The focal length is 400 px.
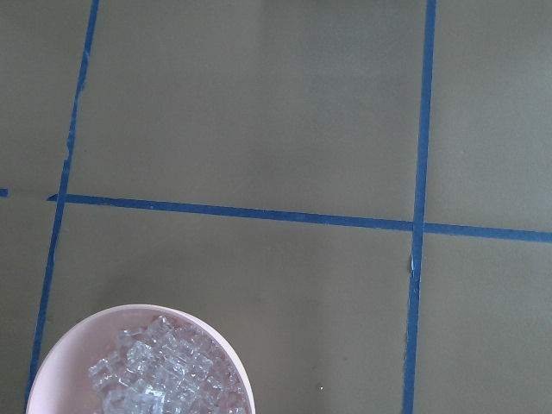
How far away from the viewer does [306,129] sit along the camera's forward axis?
1.447ft

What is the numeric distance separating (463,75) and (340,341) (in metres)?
0.310

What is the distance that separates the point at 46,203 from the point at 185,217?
0.572 feet

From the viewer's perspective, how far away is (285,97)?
0.449 m

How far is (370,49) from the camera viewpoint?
442 millimetres

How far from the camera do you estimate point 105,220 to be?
0.461 meters

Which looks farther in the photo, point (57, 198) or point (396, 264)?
point (57, 198)

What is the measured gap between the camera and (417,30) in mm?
438

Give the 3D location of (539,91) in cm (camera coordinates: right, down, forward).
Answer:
(27.2, -11.8, 41.2)

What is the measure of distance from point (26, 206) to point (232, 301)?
0.277 m

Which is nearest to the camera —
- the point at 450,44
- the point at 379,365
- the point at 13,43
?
the point at 379,365

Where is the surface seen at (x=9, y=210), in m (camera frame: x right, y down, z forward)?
(-0.322, 0.005, 0.480)

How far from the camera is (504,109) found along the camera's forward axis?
0.415 metres

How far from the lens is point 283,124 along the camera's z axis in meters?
0.445

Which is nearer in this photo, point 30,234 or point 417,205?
point 417,205

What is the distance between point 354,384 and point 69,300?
0.328 m

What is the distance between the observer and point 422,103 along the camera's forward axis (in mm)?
427

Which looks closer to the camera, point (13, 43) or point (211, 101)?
point (211, 101)

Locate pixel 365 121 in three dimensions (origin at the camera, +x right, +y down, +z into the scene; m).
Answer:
(0.096, -0.092, 0.433)

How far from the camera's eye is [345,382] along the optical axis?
1.318ft

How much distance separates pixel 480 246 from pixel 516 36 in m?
0.228

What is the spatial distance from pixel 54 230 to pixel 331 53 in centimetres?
38.0

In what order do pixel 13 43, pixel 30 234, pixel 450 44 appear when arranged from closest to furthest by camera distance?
pixel 450 44 < pixel 30 234 < pixel 13 43
